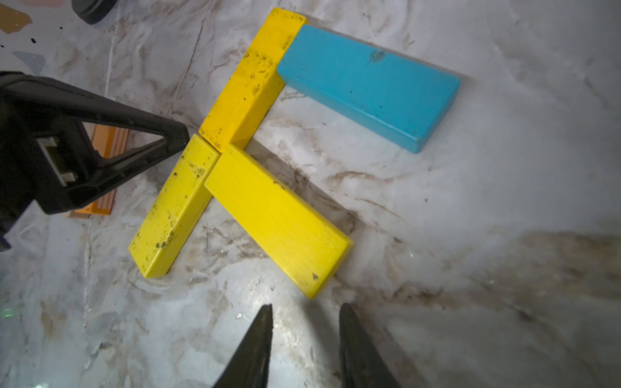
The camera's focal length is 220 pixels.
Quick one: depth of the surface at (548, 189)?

About 8.1 cm.

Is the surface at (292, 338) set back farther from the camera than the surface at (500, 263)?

Yes.

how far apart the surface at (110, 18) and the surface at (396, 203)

Around 39.8 cm, point to point.

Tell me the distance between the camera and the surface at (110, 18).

I'd say 27.5 cm.

